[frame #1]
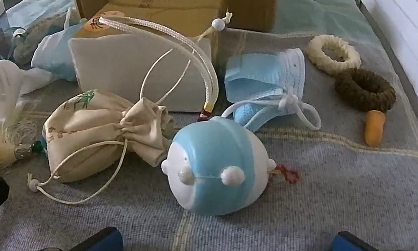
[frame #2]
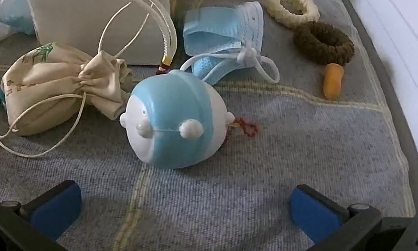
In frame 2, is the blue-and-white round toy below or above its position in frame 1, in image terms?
above
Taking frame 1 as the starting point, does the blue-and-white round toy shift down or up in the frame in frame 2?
up
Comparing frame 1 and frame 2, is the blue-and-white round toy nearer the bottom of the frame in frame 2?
no
